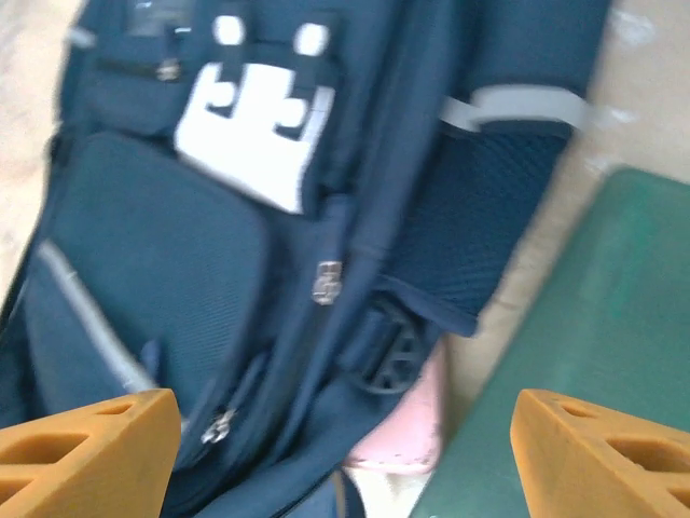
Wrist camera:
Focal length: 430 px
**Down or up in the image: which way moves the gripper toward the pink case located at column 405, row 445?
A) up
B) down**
B

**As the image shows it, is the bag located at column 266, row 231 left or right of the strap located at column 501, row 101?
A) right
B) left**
B

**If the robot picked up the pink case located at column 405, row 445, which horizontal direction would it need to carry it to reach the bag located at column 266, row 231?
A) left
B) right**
A

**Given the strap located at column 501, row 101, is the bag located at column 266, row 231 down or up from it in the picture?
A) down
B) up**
A

